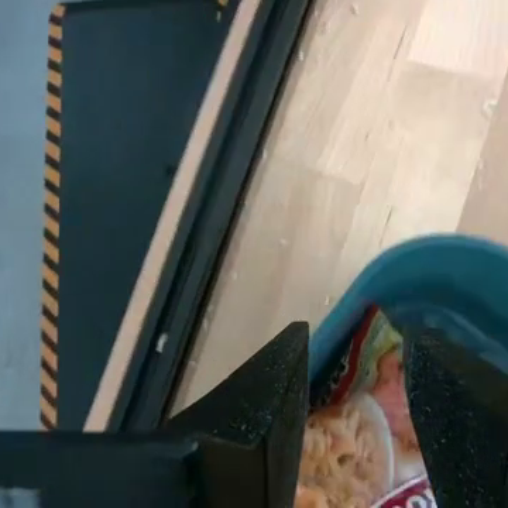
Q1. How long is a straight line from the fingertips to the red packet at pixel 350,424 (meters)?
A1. 0.063 m

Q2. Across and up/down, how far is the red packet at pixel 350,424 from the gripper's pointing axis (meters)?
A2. right by 0.003 m / down by 0.053 m

